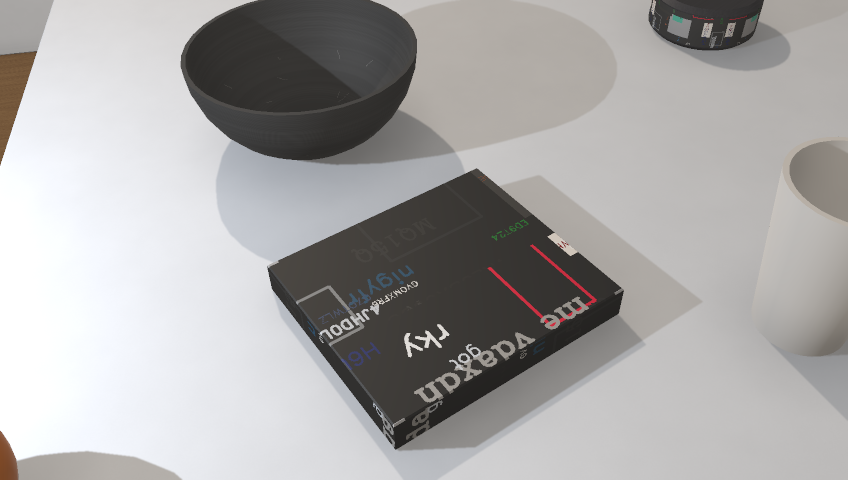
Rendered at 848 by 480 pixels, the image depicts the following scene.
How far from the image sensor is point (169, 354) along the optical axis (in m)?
0.427

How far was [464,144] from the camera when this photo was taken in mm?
556

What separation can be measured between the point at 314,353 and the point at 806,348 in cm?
25.5

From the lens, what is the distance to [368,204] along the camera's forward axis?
0.512 m

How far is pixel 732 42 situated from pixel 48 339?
1.734 ft

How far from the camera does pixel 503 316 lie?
0.415 meters

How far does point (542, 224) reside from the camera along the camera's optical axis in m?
0.465

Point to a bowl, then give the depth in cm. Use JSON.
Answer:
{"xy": [301, 74], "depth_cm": 59.9}

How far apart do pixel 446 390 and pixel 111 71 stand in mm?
411

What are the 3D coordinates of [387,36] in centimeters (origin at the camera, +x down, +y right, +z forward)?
(-14.4, -2.6, 57.2)

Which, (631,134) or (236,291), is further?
(631,134)

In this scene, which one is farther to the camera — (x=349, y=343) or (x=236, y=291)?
(x=236, y=291)

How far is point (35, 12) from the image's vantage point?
206.0 cm

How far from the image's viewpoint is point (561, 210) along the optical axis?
50.5 cm

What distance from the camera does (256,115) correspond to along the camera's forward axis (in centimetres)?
47.5

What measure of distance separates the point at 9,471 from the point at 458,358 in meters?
0.203

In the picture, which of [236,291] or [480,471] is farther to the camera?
[236,291]

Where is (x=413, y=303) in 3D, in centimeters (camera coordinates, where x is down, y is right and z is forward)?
(3.3, -0.5, 42.3)
